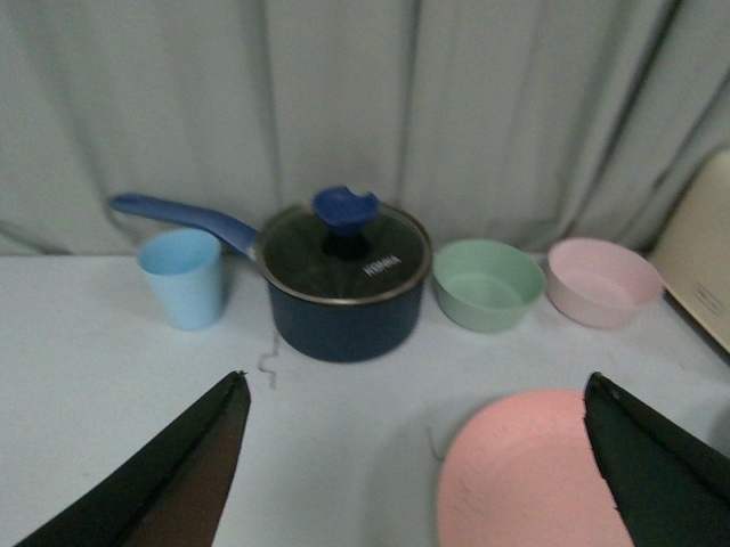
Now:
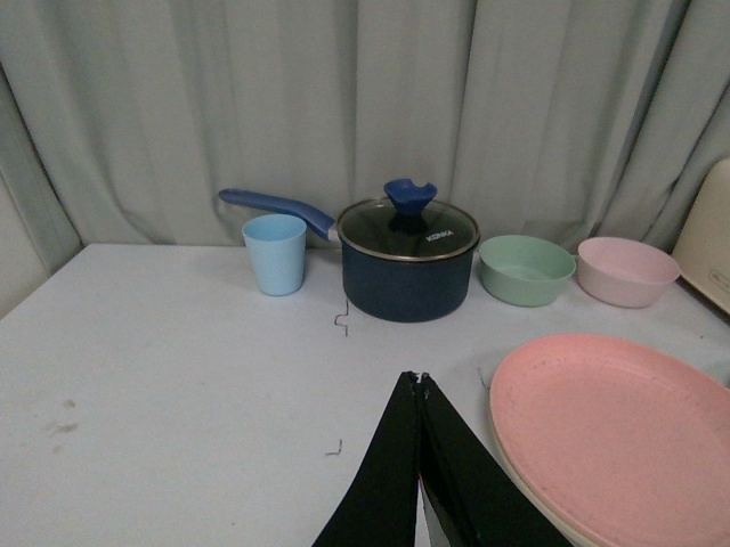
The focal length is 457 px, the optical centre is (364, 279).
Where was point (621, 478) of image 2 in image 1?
out of view
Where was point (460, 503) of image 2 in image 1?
on the gripper
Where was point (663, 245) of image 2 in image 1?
[645, 242]
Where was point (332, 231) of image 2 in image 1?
[252, 251]
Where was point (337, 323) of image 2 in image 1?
[262, 368]
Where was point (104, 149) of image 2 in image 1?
out of view
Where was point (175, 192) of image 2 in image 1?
[52, 199]
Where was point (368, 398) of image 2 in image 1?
[294, 484]
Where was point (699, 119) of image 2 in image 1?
[700, 105]
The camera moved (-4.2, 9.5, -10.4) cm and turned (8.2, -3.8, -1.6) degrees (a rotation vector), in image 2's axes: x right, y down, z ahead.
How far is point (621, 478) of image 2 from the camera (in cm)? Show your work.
Same point in image 1: out of view, so can't triangulate
Depth ≈ 35.2 cm
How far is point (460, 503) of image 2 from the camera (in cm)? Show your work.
Same point in image 1: it moves with the camera, so can't triangulate
Depth ≈ 6.6 cm
